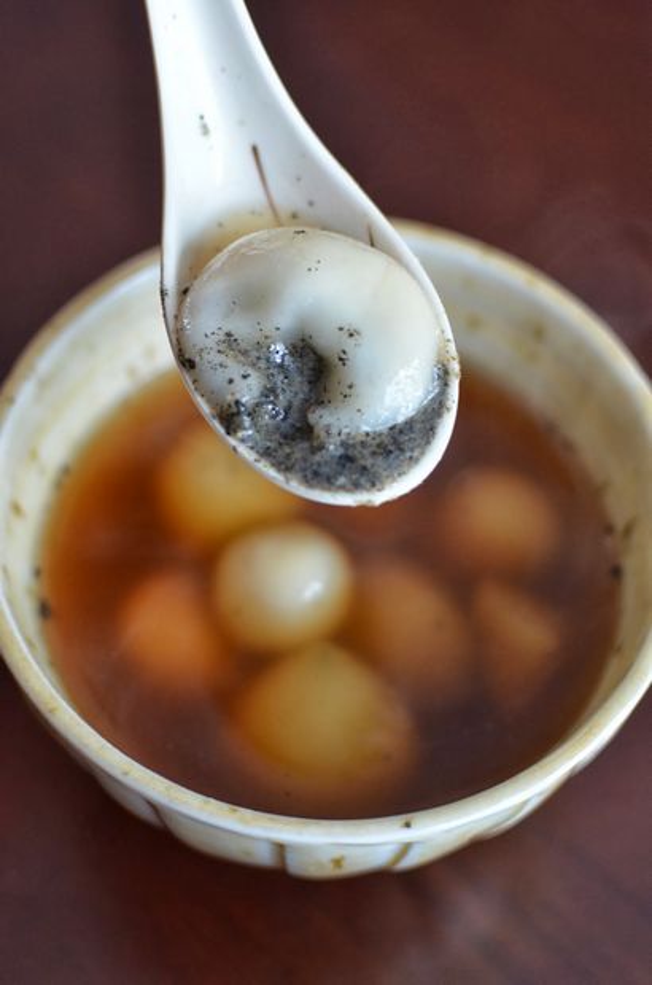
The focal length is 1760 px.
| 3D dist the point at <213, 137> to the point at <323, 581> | 0.08 m. |
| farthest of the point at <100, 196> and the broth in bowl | The point at <100, 196>. |
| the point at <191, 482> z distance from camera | 0.33 m. |
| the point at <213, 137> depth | 0.30 m. |
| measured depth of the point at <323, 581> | 0.31 m. |
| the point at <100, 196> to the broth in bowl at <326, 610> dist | 0.12 m. |
